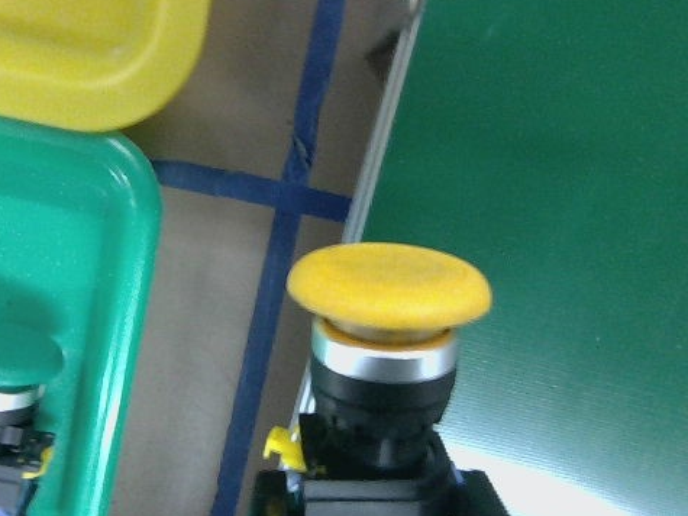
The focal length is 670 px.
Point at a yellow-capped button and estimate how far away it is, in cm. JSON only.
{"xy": [380, 286], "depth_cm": 13.8}
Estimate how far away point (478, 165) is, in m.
0.180
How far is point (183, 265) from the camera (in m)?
0.246
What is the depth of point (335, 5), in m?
0.233
